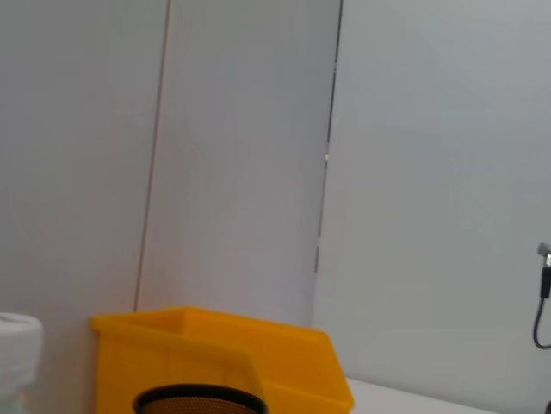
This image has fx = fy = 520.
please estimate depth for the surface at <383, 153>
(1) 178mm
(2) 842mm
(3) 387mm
2
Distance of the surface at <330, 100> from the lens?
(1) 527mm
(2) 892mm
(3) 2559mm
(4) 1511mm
2
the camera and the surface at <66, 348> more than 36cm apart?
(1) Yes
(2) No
1
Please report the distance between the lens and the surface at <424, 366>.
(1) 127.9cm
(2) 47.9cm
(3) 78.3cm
3
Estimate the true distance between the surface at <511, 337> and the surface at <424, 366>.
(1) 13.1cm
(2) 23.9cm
1
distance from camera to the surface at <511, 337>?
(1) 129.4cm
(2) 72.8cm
2
